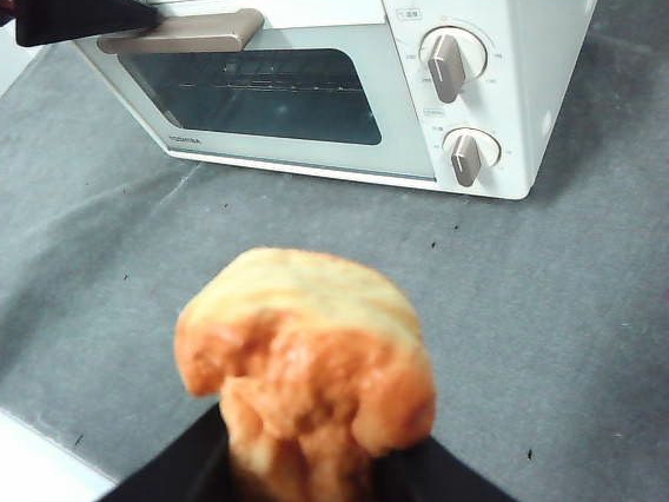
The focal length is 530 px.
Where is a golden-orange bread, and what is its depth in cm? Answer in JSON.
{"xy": [306, 339], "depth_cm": 8.0}
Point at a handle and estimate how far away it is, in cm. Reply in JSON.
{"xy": [204, 33], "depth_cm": 32.4}
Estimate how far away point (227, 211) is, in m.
0.519
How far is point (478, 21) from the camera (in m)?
0.261
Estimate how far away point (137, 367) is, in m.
0.464
